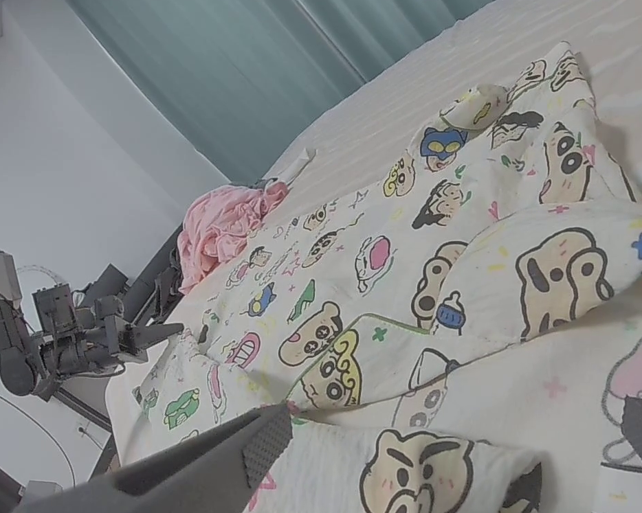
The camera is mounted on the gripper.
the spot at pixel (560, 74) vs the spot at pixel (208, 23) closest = the spot at pixel (560, 74)
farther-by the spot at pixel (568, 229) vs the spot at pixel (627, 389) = 2.4 cm
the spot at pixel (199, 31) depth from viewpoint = 193.4 cm
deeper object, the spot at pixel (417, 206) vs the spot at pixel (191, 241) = the spot at pixel (191, 241)
